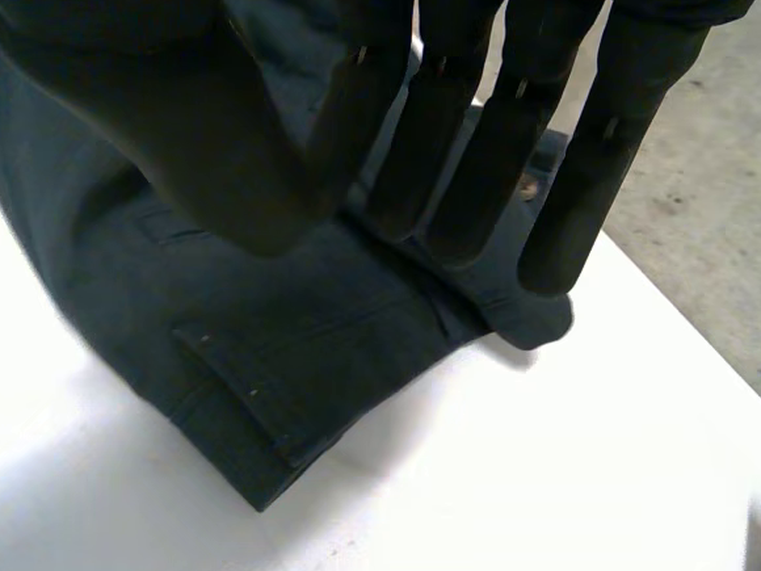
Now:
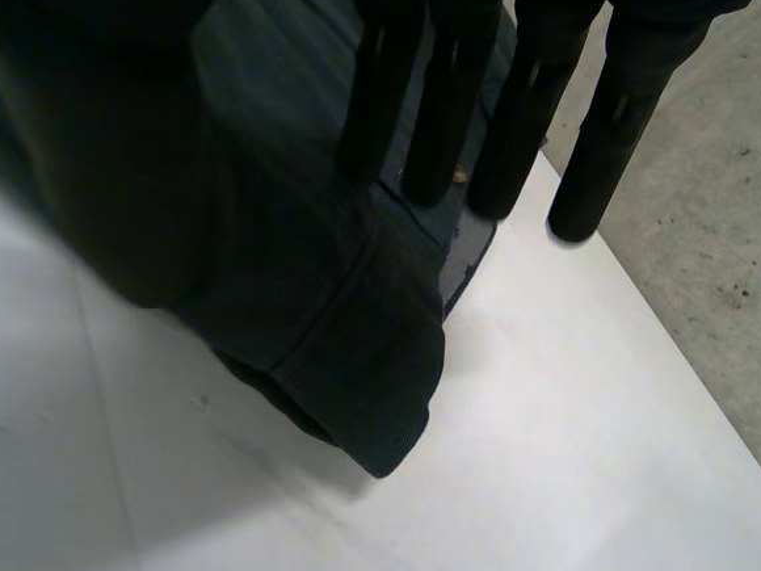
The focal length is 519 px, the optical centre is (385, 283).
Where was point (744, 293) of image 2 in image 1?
[677, 200]
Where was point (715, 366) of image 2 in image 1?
[662, 269]
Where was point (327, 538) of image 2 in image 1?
[365, 480]
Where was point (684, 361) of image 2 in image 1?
[635, 270]
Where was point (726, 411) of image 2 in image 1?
[677, 305]
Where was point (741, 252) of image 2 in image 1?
[669, 165]
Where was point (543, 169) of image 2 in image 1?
hidden
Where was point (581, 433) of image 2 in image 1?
[543, 360]
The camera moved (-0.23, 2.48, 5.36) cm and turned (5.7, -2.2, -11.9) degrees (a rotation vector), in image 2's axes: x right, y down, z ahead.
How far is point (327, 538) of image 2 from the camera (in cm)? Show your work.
Match in image 1: (365, 480)
Lens distortion: small
With the camera's turn undone = (365, 480) rotated by (-5.7, 2.2, 11.9) degrees = (337, 534)
Parallax in x = 337 - 327 = 10 px
Pixels from centre = 337 - 385 = -48 px
Depth = (focal length * move right - pixels from centre * move ahead) / parallax = (519 * (-0.23) - (-48) * 5.36) / 10 = (-119.37 - (-257.28)) / 10 = 137.91 / 10 = 13.8 cm
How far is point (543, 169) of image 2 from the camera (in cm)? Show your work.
Match in image 1: hidden, so can't triangulate
Depth by eye: about 56.0 cm
